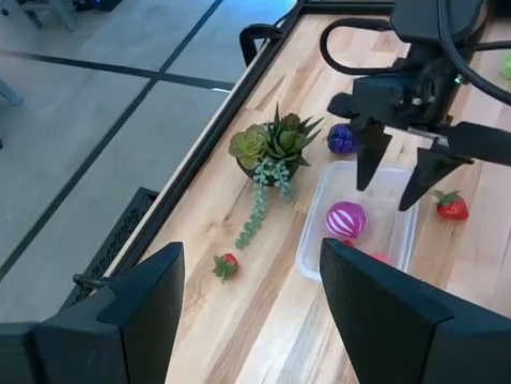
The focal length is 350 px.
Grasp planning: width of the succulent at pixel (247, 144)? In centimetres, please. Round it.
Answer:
6 centimeters
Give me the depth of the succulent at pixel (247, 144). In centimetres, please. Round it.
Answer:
52 centimeters
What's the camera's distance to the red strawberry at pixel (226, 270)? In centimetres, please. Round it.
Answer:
48 centimeters
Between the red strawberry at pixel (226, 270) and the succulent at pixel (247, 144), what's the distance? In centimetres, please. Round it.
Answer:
18 centimeters
